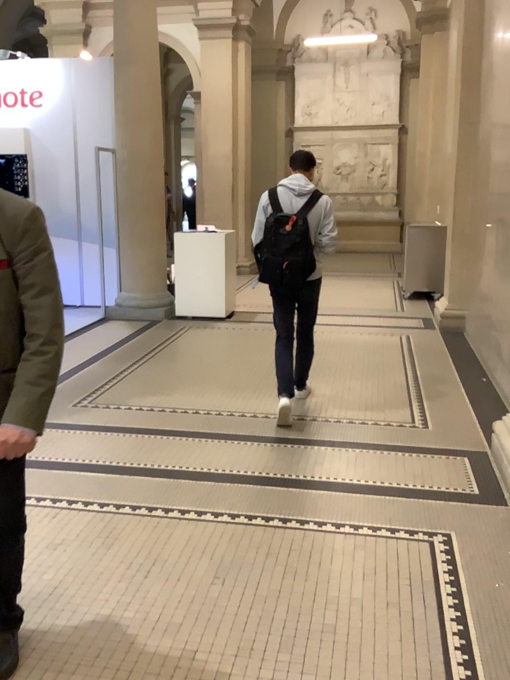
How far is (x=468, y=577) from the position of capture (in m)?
2.77

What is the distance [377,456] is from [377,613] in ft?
4.91

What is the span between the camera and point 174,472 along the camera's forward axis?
3784 mm

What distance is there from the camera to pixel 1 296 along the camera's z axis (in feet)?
6.38

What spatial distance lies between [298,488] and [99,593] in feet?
4.06

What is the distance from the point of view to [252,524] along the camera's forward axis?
126 inches

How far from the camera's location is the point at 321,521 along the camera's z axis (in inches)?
127

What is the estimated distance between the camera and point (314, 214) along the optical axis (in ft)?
14.6

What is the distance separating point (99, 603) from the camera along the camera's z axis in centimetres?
260

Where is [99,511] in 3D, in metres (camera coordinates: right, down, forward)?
(-0.73, 0.81, 3.33)

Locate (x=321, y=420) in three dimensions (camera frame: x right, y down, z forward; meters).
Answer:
(0.43, 0.52, 4.56)

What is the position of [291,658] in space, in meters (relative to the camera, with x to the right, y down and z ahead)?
(0.12, 1.03, 2.31)

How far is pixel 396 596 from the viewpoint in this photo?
2.65 m

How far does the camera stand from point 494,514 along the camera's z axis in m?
3.29

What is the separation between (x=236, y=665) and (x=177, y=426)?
2279mm
